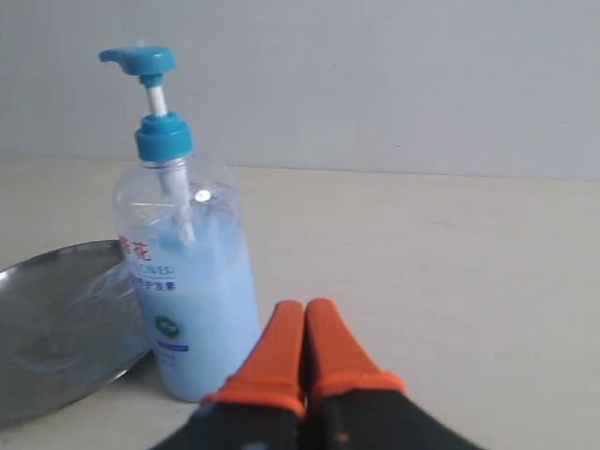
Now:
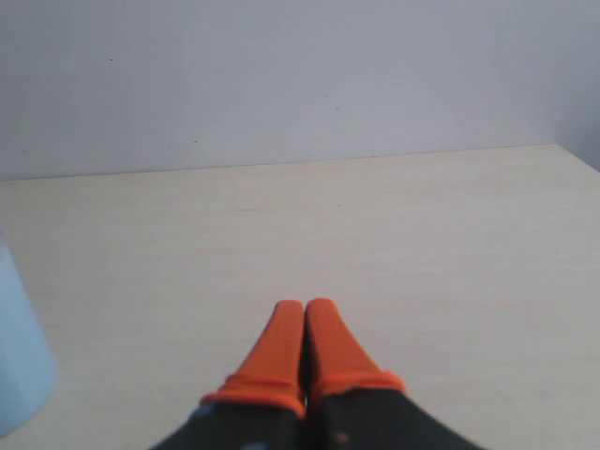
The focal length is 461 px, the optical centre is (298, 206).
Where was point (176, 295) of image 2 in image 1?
[371, 303]
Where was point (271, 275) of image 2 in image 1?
[471, 302]
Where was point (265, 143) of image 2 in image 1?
[470, 156]
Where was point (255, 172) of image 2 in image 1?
[455, 186]
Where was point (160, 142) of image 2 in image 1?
[362, 146]
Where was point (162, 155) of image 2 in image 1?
[362, 157]
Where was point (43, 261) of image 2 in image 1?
[256, 245]
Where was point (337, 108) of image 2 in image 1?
[563, 124]
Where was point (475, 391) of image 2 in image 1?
out of view
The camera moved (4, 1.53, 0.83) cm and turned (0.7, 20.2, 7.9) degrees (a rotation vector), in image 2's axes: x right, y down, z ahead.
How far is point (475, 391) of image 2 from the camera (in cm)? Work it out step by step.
In image 1: out of view, so can't triangulate
Depth by eye ≈ 33.5 cm
